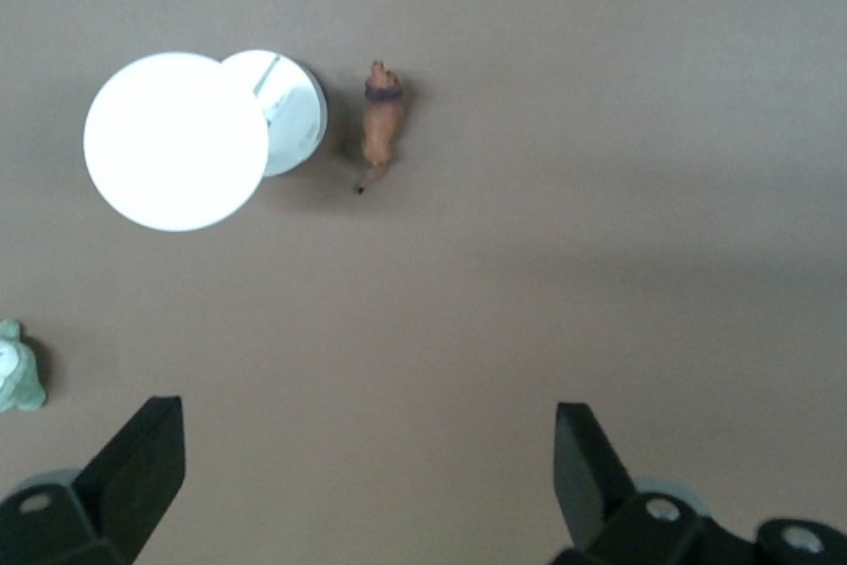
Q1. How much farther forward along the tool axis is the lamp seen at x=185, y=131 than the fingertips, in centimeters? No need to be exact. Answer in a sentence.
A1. Along the gripper's pointing direction, the lamp seen at x=185, y=131 lies ahead of the fingertips by 25cm.

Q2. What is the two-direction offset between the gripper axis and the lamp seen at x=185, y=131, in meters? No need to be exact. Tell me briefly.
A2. Move 0.14m left and 0.08m up.

